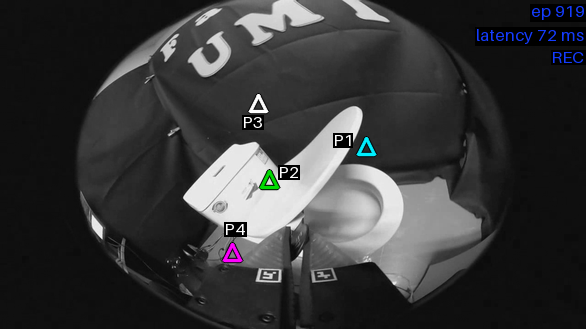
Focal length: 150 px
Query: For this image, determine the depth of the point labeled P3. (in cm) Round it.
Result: 68
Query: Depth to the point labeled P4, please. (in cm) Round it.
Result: 94
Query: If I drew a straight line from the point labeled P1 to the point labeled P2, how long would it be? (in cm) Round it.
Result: 49
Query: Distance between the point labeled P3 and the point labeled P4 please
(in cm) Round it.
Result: 121
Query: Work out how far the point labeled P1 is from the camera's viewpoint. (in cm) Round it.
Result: 68
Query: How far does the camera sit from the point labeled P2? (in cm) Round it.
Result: 61
